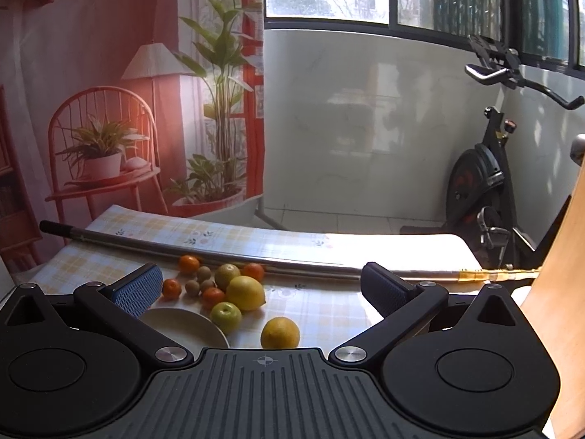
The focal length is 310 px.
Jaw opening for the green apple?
0.047 metres.

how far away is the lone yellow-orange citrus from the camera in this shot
0.373 metres.

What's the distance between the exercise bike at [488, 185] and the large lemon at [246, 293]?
1.052 metres.

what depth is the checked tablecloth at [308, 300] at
0.491 metres.

